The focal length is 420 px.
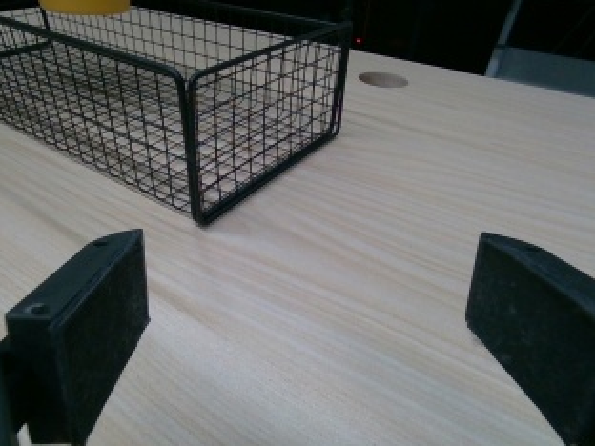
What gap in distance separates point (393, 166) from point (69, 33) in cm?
46.9

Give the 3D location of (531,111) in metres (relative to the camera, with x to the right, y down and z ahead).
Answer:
(0.203, -0.097, 0.375)

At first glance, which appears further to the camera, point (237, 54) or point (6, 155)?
point (237, 54)

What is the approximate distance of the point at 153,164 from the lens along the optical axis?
25.6 centimetres

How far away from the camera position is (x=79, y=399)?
2.43 inches

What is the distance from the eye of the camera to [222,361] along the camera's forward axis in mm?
151

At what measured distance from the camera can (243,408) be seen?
0.451ft

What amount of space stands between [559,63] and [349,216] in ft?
6.355

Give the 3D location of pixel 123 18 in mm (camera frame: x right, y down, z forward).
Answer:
(-252, -296, 576)

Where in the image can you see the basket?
(264,98)

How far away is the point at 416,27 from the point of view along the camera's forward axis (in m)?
1.609

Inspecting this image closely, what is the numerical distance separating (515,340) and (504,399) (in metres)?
0.087

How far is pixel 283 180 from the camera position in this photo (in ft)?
0.833

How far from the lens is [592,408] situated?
64mm

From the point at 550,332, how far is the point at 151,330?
0.134 m

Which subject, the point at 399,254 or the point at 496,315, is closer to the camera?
the point at 496,315

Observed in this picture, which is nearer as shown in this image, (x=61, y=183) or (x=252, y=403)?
(x=252, y=403)

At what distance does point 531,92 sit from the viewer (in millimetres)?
420
